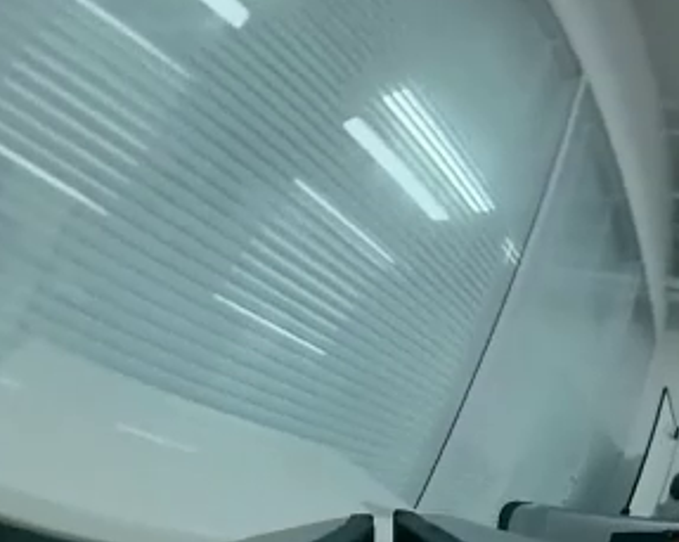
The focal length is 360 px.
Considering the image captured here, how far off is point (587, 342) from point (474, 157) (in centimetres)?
86.7

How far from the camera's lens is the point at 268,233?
1.508 feet

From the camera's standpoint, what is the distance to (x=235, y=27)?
42.6cm

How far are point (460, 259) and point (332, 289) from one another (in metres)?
0.288

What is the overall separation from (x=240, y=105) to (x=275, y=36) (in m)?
0.117

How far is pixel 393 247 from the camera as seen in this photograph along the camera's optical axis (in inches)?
22.60

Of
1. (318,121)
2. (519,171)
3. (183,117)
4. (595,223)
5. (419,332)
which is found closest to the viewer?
(183,117)

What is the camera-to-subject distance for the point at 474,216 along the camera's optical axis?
68.4 cm

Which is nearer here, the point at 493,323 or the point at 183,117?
the point at 183,117

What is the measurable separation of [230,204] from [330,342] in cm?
23.1

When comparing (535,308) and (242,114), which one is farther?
(535,308)

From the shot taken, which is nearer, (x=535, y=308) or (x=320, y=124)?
(x=320, y=124)

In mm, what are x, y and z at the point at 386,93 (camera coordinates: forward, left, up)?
(559, -71, 287)

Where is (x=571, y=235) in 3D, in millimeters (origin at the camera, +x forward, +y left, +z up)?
(959, -688, 128)

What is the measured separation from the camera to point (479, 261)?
0.699m

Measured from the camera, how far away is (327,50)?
0.498m

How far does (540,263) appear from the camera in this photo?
2.783ft

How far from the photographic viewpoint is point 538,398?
0.885 metres

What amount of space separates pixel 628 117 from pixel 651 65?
31.79 inches

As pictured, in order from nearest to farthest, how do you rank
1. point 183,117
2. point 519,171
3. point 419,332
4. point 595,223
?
point 183,117
point 419,332
point 519,171
point 595,223

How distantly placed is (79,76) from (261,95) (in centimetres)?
21.3

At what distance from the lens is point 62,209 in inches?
13.12

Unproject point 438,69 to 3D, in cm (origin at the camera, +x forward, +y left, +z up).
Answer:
(62.4, -17.5, 37.8)
